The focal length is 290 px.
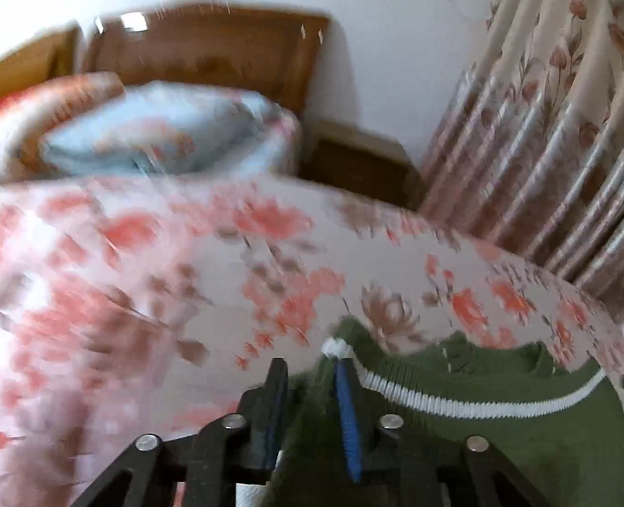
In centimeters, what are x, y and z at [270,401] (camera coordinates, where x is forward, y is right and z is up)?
(7.9, -1.3, -4.5)

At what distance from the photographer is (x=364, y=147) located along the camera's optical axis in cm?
125.0

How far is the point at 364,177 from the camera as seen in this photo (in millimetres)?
1325

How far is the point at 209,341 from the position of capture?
0.166m

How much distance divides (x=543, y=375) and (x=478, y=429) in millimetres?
96

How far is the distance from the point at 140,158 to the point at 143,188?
14.03 inches

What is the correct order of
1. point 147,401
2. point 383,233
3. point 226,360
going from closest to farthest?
point 147,401
point 226,360
point 383,233

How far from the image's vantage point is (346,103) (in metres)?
1.417

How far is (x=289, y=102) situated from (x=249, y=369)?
146.3 cm

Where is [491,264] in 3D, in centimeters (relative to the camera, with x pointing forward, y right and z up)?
(33.4, 24.2, -0.8)

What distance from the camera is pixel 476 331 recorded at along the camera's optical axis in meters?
0.232

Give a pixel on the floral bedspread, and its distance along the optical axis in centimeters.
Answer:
(108, 300), 16.0 centimeters

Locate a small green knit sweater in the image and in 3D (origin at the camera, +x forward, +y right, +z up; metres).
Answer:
[495,434], at (0.125, 0.116, -0.109)

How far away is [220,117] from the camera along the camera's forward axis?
2.546ft

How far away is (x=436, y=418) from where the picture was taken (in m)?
0.134

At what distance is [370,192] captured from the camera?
4.489 ft

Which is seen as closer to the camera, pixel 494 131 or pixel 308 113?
pixel 494 131

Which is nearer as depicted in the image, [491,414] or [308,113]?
[491,414]

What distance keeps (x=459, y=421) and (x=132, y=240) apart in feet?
0.897
